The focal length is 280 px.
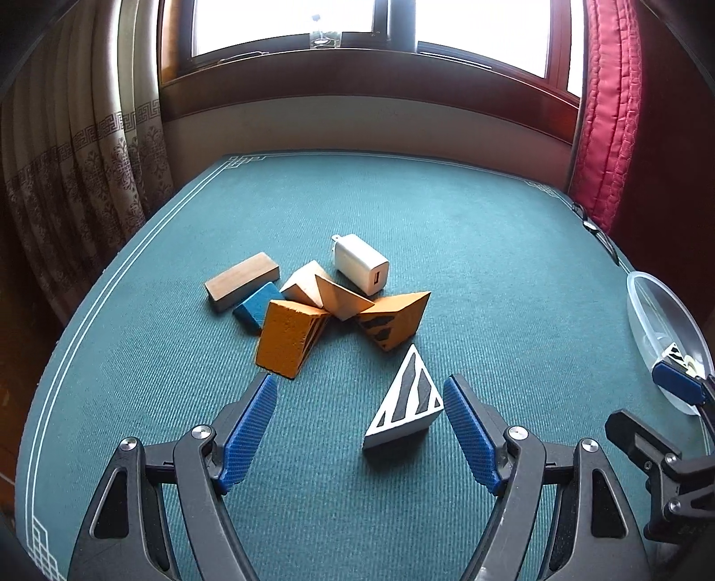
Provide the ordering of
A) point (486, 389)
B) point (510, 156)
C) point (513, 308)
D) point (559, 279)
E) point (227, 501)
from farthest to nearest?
point (510, 156) > point (559, 279) > point (513, 308) > point (486, 389) > point (227, 501)

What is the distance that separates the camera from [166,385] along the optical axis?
0.485ft

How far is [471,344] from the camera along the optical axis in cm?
18.6

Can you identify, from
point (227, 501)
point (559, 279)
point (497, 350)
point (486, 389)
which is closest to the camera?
point (227, 501)

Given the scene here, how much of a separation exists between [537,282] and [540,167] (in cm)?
49.7

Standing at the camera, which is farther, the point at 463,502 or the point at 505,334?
the point at 505,334

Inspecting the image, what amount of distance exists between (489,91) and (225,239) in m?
0.605

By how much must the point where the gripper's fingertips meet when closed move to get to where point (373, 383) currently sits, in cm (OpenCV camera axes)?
(1.0, 1.4, 3.4)

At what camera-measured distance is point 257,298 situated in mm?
184

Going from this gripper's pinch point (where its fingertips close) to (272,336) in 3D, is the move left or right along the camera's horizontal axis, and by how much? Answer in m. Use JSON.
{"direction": "left", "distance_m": 0.053}

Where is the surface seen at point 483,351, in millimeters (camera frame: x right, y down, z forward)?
(91, 35, 183)

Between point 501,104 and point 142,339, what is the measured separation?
0.733 meters

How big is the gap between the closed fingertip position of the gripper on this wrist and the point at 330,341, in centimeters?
5.7

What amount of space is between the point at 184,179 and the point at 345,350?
708mm

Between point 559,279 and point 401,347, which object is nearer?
point 401,347

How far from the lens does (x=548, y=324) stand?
0.664 ft

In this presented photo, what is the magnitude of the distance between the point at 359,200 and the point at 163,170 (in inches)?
22.95

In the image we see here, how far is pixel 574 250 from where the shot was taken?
0.299 metres

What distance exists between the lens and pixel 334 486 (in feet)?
0.391

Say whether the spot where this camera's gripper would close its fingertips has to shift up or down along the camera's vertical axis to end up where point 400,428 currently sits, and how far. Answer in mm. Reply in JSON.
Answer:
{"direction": "down", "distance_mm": 26}

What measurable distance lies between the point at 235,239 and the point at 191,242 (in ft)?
0.181

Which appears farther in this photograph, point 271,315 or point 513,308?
point 513,308

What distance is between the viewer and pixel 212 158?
547 mm

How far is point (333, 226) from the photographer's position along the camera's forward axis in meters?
0.286

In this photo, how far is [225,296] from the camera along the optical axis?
19.0 centimetres

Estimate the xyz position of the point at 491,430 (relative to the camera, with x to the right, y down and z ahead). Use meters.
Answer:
(0.043, 0.041, 0.075)

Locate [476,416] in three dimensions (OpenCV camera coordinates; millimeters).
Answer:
(41, 39, 84)
